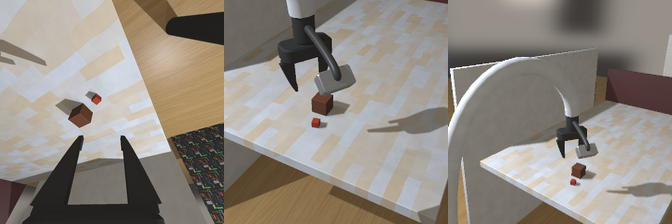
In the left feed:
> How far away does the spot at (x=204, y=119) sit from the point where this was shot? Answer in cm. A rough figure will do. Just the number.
123
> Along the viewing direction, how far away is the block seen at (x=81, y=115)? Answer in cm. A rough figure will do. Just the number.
25
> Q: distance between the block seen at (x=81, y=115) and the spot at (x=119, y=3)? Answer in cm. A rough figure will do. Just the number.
75
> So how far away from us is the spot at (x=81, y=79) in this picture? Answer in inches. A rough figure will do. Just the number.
9
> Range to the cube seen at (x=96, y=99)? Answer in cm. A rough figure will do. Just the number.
24
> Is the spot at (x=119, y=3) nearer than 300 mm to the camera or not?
no
